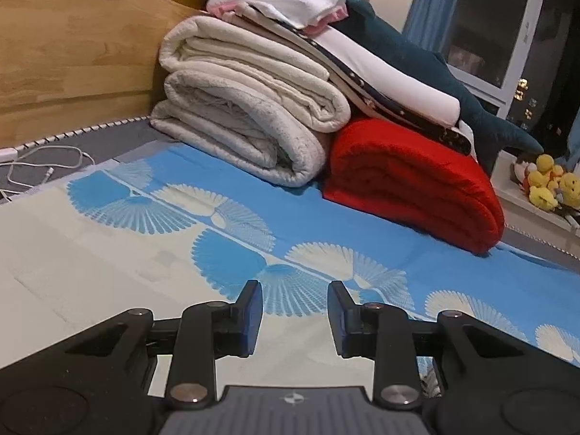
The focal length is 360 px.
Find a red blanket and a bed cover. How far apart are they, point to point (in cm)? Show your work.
Red blanket: pixel (388, 172), depth ~ 95.2 cm
Bed cover: pixel (168, 231), depth ~ 60.1 cm
Offset in the image plane ~ 49.0 cm
Depth offset = 95.2 - 60.1 = 35.1 cm
Straight-line distance = sqrt(offset in the image plane**2 + depth offset**2) = sqrt(49.0**2 + 35.1**2) = 60.3 cm
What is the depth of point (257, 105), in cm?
93.9
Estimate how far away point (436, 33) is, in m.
1.785
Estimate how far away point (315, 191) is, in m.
1.034
